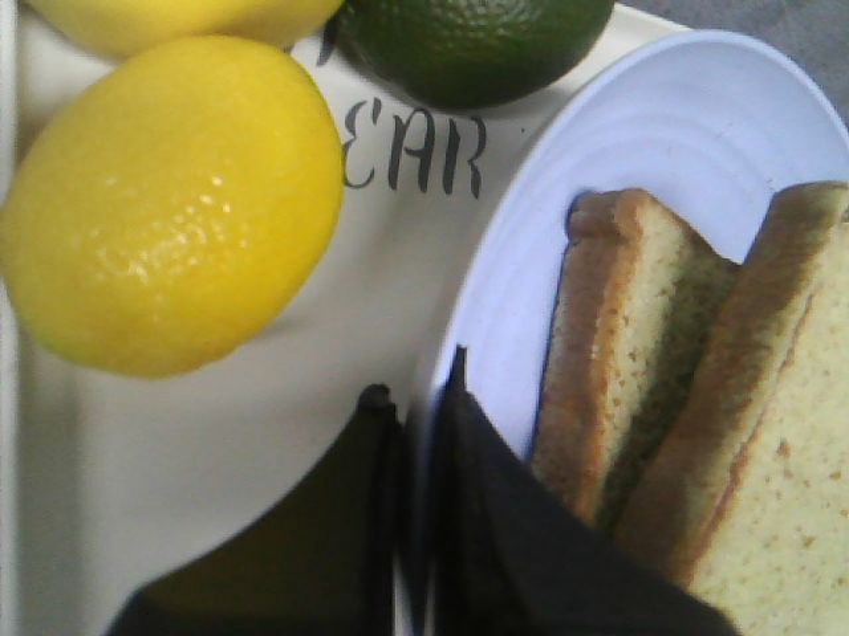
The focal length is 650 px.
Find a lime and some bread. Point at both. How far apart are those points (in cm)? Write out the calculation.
Lime: at (458, 53), depth: about 18.3 cm
Bread: at (738, 509), depth: about 14.6 cm
Difference across the image: about 13.0 cm
Depth difference = 18.3 - 14.6 = 3.7 cm
Total distance = sqrt(difference across the image^2 + depth difference^2) = sqrt(13.0^2 + 3.7^2) = 13.5 cm
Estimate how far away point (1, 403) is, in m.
0.134
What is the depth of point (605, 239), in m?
0.177
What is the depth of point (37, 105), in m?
0.156
